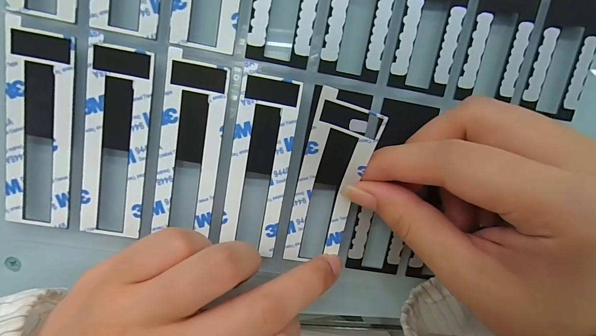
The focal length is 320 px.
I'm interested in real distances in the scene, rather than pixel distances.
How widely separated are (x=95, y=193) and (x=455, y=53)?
179 millimetres

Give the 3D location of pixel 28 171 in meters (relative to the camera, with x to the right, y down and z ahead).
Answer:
(-0.123, 0.001, 0.147)

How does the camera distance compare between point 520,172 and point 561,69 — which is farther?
point 561,69

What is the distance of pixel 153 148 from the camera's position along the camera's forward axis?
0.484 ft

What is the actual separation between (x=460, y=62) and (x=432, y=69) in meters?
0.01

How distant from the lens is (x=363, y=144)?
131mm

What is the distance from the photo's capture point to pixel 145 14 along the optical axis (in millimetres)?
136

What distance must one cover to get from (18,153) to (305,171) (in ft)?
0.42

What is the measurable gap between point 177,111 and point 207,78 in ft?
0.07

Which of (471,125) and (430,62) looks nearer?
(471,125)

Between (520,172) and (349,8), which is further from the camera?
(349,8)

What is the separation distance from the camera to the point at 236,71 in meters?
0.14

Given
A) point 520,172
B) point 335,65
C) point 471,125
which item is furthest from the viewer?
point 335,65

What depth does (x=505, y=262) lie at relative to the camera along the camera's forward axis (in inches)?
4.42

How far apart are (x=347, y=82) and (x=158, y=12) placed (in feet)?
0.28

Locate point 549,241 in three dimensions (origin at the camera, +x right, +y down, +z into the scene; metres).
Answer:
(0.077, 0.023, 0.098)

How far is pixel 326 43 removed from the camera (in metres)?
0.14

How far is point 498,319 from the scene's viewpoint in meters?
0.12

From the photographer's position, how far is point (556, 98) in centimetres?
15.6

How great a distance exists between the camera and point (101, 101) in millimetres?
142

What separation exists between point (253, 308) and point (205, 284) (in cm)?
2.1

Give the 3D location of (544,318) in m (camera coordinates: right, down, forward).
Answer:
(0.082, 0.050, 0.106)

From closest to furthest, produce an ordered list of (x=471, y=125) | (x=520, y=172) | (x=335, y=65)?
(x=520, y=172), (x=471, y=125), (x=335, y=65)
